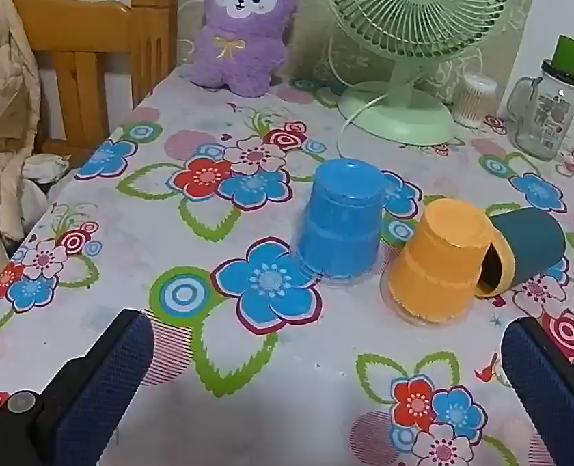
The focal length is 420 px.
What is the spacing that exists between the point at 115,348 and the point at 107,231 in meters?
0.276

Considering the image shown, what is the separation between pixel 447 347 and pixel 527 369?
0.212 meters

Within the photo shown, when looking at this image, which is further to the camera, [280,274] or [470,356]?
[280,274]

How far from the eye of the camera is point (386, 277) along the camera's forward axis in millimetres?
331

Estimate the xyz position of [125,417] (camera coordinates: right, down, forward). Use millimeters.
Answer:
(-100, 114, 227)

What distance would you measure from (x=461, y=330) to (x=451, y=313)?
0.072ft

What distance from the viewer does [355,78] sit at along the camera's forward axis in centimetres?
65.3

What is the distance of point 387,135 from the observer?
52.6 cm

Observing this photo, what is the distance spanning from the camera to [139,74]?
0.629 metres

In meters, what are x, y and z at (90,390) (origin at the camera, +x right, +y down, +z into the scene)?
(-0.044, 0.035, 0.081)

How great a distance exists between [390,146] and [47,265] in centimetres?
41.3

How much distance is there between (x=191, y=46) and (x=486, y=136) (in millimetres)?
501

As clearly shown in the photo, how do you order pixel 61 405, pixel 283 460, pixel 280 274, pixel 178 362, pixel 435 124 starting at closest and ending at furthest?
pixel 61 405 < pixel 283 460 < pixel 178 362 < pixel 280 274 < pixel 435 124

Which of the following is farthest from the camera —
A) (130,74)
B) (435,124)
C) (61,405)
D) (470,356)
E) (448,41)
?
(130,74)

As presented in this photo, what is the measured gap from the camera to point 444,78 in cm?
62.7

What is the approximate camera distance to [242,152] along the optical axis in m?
0.462

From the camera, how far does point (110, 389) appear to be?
0.090 meters

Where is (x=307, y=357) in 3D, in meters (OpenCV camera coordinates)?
(0.013, 0.085, 0.278)

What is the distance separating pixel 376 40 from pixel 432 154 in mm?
164

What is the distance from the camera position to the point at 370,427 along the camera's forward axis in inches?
9.45

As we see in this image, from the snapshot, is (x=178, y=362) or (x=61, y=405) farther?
(x=178, y=362)

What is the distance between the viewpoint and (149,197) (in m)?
0.383

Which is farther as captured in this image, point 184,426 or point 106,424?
point 184,426
